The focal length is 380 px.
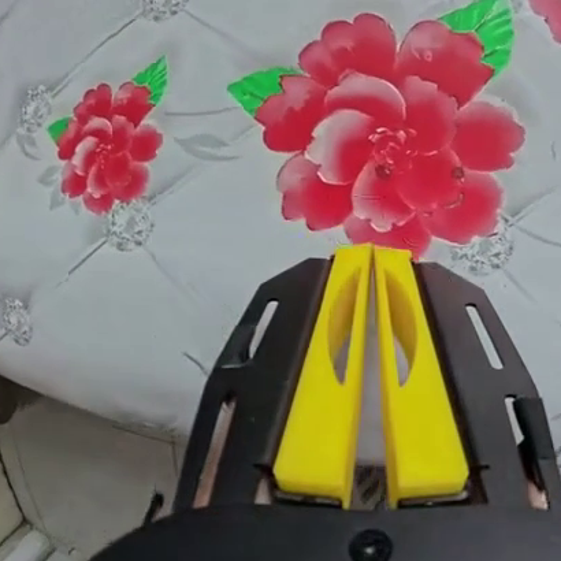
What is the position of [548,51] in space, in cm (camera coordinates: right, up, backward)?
(15.1, 13.6, -16.2)

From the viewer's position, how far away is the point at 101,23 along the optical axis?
0.231m

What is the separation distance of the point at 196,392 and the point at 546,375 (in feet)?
0.709

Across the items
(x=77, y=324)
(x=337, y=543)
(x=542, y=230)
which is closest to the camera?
(x=337, y=543)

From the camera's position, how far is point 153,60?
0.224m

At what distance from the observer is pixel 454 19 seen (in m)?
0.175

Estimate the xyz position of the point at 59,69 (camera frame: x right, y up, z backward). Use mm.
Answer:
(-175, 149, -244)

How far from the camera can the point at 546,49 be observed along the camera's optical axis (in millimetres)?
162

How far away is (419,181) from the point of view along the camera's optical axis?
0.641ft

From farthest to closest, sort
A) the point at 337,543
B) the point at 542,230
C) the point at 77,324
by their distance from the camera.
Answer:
the point at 77,324
the point at 542,230
the point at 337,543

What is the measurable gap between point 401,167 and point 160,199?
14.5 centimetres

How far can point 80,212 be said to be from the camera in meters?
0.249

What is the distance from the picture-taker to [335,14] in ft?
0.630

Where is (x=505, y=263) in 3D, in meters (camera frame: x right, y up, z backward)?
(0.124, 0.008, -0.188)

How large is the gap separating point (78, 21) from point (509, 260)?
13.53 inches

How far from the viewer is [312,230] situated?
0.697ft

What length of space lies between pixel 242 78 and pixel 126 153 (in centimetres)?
8.9

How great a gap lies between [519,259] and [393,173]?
87mm

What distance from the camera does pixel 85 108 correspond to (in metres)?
0.241

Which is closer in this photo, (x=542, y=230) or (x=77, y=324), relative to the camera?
(x=542, y=230)

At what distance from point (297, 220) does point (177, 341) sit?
10.5 cm

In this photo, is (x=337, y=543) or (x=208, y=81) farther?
(x=208, y=81)

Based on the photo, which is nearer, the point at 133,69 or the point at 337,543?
the point at 337,543
